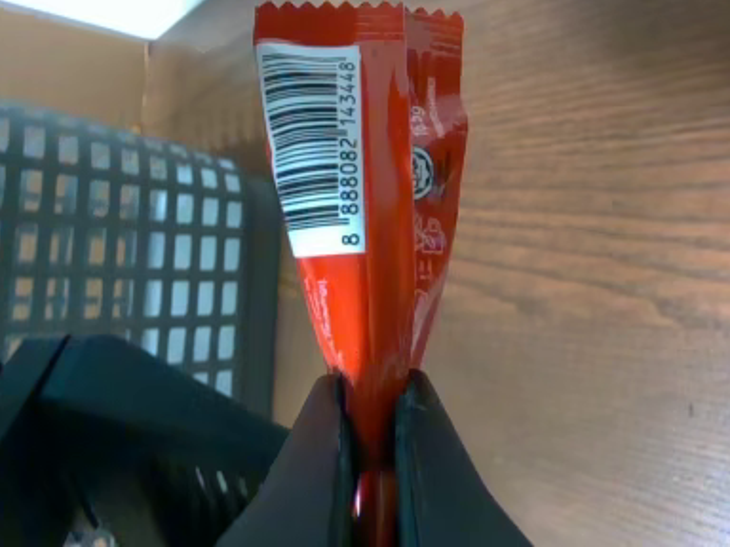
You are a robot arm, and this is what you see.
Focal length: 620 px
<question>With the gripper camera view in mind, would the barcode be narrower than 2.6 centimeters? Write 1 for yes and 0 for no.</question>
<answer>1</answer>
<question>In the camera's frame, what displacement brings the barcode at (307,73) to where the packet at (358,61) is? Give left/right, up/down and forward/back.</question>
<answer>right 0.8 centimeters, up 0.2 centimeters, back 0.0 centimeters</answer>
